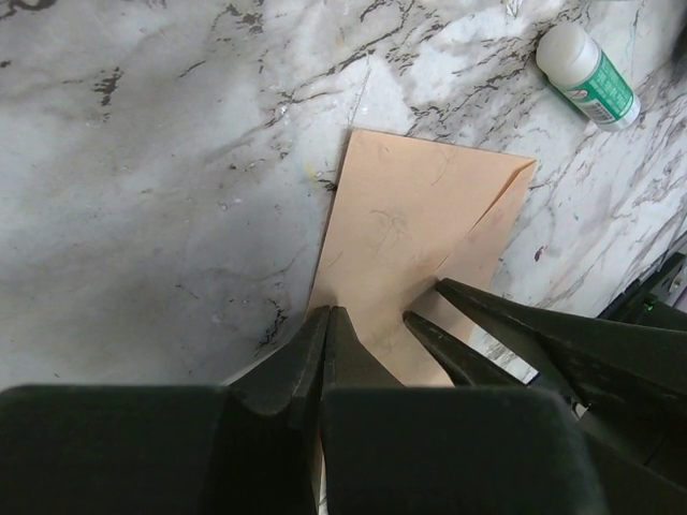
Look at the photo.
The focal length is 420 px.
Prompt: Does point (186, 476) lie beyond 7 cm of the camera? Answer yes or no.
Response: No

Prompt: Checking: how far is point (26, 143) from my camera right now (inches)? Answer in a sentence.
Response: The camera is separated from point (26, 143) by 3.2 in.

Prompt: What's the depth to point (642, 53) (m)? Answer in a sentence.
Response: Measured from the camera, point (642, 53) is 0.215 m away.

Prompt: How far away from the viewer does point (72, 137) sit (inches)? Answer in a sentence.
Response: Point (72, 137) is at a depth of 3.3 in.

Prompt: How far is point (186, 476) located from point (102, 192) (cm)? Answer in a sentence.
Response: A string stretched from point (186, 476) to point (102, 192) would measure 8.2 cm.

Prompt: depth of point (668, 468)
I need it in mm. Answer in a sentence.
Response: The distance from the camera to point (668, 468) is 118 mm.

